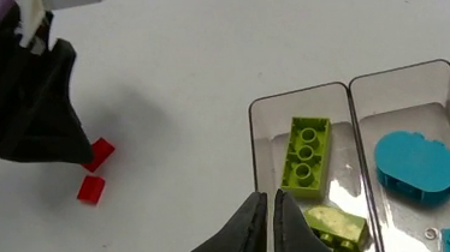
Q1. Can you tell whether the yellow-green lego seen at x=306, y=167 is broader than 2 in? Answer in JSON.
A1. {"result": false}

Q2. Depth to the yellow-green lego seen at x=306, y=167, please. Use inches. Answer in JSON.
A2. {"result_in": 14.8}

Q3. Measure longest side of the yellow-green lego seen at x=306, y=167. Use inches. Answer in JSON.
A3. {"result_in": 2.7}

